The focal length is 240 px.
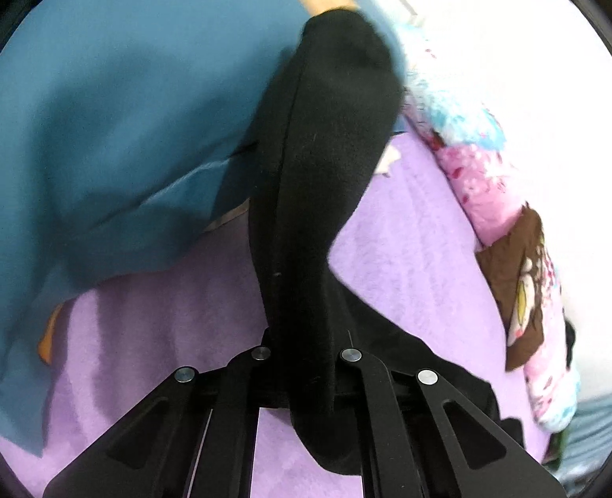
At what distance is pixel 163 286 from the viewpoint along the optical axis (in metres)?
0.153

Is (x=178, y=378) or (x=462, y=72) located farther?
(x=462, y=72)

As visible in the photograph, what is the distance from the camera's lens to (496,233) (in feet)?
1.599

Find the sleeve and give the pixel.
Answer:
[320,183]

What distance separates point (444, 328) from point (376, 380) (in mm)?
319

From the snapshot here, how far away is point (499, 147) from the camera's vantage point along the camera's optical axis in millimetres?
470

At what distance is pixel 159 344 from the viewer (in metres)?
0.136

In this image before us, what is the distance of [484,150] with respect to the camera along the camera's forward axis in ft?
1.503

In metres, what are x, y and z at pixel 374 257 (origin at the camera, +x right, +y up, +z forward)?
(0.082, -0.010, 0.283)

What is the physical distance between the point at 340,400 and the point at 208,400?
4.3cm

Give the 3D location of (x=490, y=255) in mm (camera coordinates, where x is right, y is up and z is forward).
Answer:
(443, -15, 460)

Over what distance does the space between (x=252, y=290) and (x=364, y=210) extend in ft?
0.617

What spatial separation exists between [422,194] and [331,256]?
0.290 m

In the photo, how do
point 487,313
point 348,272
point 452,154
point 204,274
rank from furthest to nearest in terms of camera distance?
1. point 452,154
2. point 487,313
3. point 348,272
4. point 204,274

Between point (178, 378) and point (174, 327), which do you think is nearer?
point (178, 378)

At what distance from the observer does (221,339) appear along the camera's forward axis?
161 millimetres

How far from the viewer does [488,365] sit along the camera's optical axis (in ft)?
1.181

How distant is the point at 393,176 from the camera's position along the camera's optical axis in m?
0.390
